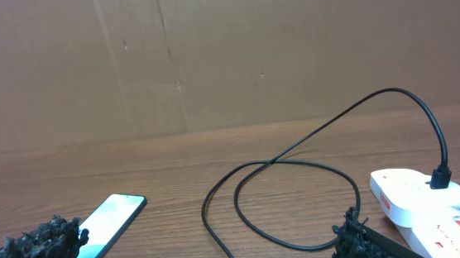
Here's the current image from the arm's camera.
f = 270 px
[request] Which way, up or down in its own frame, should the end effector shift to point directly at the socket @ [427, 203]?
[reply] down
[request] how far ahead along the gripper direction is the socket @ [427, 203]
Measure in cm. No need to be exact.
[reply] 14
